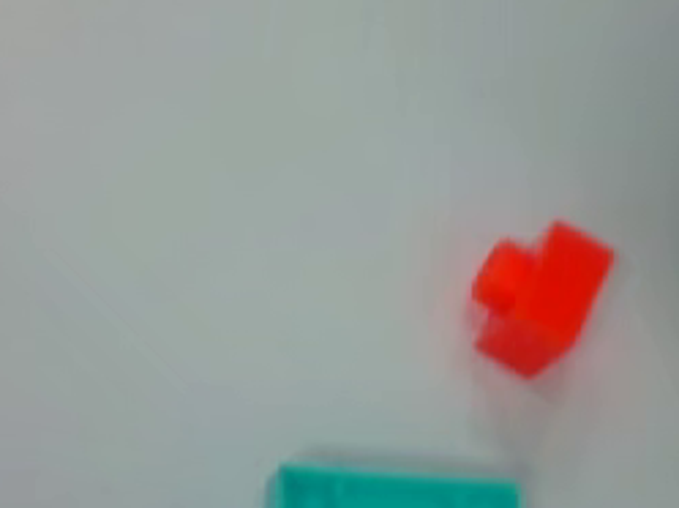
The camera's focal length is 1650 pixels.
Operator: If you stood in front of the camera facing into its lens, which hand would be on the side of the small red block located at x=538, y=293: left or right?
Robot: left
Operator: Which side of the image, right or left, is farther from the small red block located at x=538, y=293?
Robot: left
